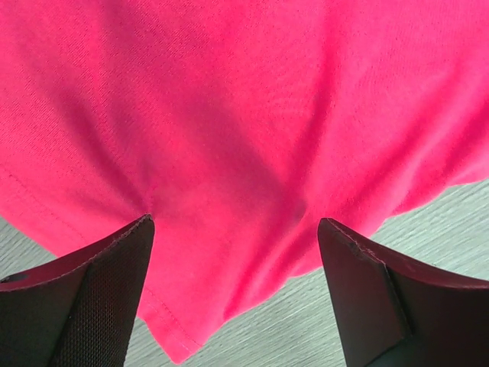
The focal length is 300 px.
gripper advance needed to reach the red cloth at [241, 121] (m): 0.03
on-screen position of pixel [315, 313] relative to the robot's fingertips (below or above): below
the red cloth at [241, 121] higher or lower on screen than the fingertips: higher
